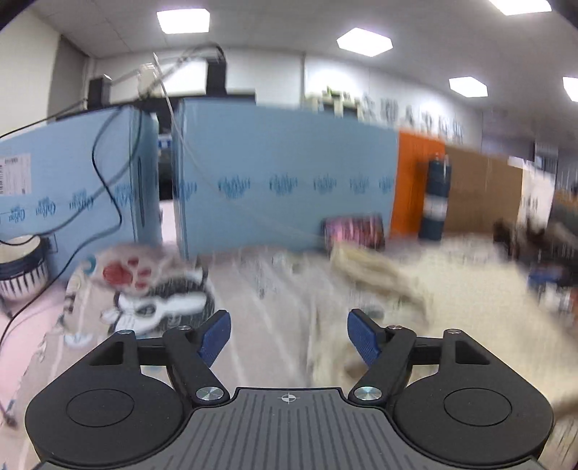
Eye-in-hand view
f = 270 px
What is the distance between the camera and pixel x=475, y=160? 653 mm
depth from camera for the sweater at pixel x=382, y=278 429 mm
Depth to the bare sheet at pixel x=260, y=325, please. 311 mm
